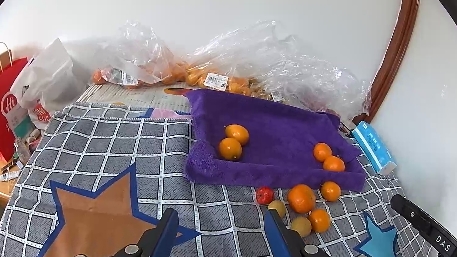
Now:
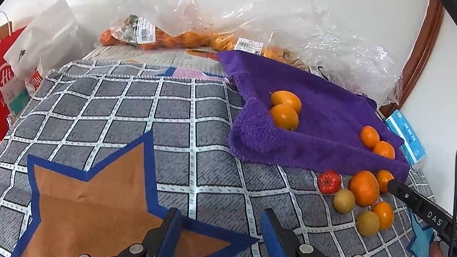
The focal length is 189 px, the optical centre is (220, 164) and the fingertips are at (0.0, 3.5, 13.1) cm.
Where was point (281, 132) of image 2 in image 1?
[217, 163]
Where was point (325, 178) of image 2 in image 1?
[259, 192]
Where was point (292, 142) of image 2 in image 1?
[227, 169]
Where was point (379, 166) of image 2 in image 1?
[325, 178]
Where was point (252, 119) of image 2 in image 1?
[198, 155]
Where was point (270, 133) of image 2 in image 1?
[209, 164]
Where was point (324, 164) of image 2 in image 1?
[260, 182]
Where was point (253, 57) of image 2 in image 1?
[215, 95]
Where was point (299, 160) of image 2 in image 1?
[238, 180]
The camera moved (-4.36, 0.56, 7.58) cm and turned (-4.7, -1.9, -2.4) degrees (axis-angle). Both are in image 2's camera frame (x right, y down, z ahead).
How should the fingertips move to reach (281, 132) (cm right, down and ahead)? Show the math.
In image 1: (217, 163)
Lens distortion: small
Corrected for the turn = (217, 163) rotated by (4.7, 1.9, 2.4) degrees = (224, 147)
Shift in x = 224 - 281 = -57 px
Pixels from centre = 224 - 220 = 4 px
Depth = (focal length × move right - pixels from centre × move ahead) / shift = (189 × (-4.36) - 4 × 7.58) / (-57) = (-824.04 - 30.32) / (-57) = -854.36 / (-57) = 15.0 cm
Right of the camera ≈ 5.1 cm
Down from the camera ≈ -2.7 cm
Offset = (right, down, depth) - fingertips = (5.1, -2.7, 15.0) - (0.0, 3.5, 13.1) = (5.1, -6.2, 1.9) cm
Between the fingers? no
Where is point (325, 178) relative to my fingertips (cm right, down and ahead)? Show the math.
In image 1: (259, 192)
Lens distortion: too large to triangulate
Estimated depth ≈ 16.1 cm
Right of the camera ≈ 10.0 cm
Down from the camera ≈ 1.3 cm
Offset = (right, down, depth) - fingertips = (10.0, 1.3, 16.1) - (0.0, 3.5, 13.1) = (10.0, -2.2, 3.0) cm
Between the fingers? no
